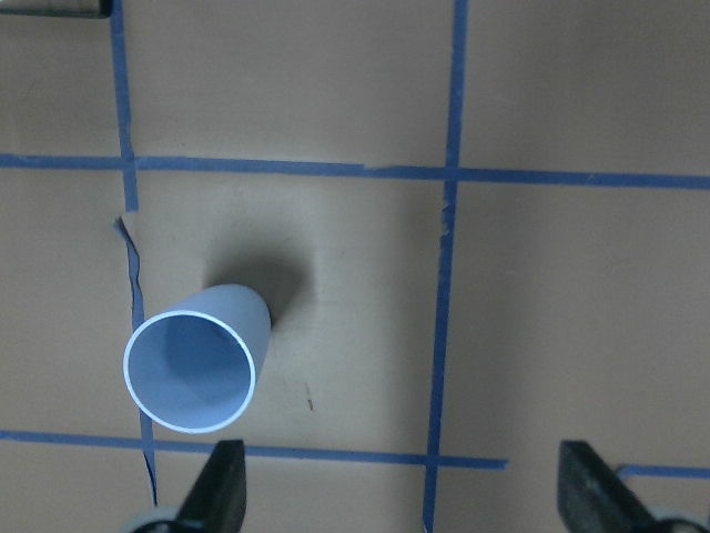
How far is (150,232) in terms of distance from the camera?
42.2cm

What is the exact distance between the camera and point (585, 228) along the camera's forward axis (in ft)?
1.33

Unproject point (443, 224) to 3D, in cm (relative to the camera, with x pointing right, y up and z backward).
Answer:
(6.8, 3.5, -41.0)

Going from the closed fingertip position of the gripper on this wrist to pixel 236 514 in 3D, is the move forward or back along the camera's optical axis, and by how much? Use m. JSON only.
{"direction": "back", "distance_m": 0.022}

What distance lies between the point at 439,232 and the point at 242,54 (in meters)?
0.20

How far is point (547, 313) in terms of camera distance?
1.393 feet

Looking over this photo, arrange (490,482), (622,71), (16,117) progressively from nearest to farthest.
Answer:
(622,71)
(16,117)
(490,482)

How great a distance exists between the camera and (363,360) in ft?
1.45

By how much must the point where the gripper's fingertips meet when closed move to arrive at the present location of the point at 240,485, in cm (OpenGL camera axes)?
(-4.5, -0.3, 1.8)

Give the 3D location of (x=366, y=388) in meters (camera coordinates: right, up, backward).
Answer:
(0.008, -0.104, -0.450)

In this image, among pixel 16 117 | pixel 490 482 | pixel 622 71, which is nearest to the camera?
pixel 622 71

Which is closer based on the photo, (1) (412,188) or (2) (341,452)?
(1) (412,188)

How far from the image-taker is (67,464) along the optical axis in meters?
0.48

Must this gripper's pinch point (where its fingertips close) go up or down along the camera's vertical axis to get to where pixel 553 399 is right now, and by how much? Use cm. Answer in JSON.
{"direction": "down", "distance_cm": 5.5}

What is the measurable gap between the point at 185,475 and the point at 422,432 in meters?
0.22

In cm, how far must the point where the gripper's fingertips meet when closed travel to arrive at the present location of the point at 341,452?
32.8

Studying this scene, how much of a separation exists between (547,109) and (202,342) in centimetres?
31.9

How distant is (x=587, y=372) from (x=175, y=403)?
329 mm

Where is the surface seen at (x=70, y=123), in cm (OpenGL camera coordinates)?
(-22.6, 11.4, -40.3)

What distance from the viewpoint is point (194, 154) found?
406mm

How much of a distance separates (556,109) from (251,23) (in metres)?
0.24

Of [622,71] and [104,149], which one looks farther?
[104,149]

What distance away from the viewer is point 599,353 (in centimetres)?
43.1

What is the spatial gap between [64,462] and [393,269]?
0.36 metres

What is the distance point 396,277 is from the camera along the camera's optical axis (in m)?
0.42

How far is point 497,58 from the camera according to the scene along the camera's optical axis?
0.38 m

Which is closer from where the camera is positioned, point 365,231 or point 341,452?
point 365,231
